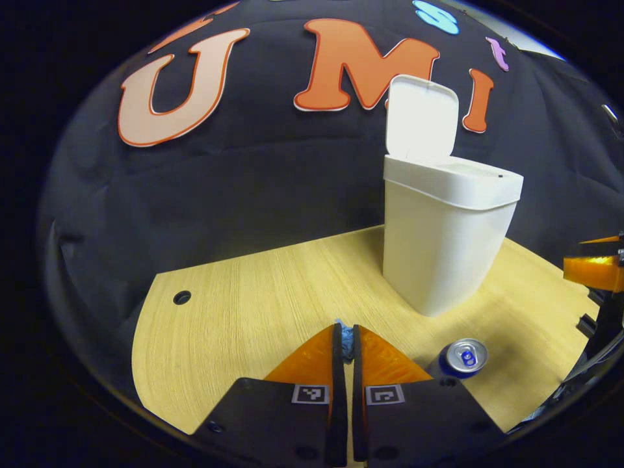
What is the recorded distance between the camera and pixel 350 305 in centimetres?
43.2

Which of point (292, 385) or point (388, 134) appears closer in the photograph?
point (292, 385)

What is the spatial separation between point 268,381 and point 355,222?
647mm

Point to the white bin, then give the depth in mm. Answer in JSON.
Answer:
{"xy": [445, 253], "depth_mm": 264}

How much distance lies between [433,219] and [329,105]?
383mm

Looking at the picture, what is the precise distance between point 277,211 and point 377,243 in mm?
329

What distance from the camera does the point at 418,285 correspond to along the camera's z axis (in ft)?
1.144

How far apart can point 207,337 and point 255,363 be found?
5.64 inches

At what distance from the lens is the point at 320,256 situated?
0.614m

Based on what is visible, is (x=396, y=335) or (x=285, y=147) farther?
(x=285, y=147)

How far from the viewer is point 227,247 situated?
0.608 m

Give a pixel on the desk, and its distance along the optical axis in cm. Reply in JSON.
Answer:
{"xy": [244, 312], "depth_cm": 45.0}

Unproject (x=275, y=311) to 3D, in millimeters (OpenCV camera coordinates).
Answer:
(-90, 201, 446)

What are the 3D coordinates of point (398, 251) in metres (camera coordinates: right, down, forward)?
(0.171, 0.039, 0.385)

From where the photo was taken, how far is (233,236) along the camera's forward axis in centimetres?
59.1

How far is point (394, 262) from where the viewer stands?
41.5cm

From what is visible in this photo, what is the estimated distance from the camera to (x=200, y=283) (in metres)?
0.542

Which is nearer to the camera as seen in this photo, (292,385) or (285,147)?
(292,385)

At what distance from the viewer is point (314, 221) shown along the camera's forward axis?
0.636 metres

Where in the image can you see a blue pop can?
(463,357)
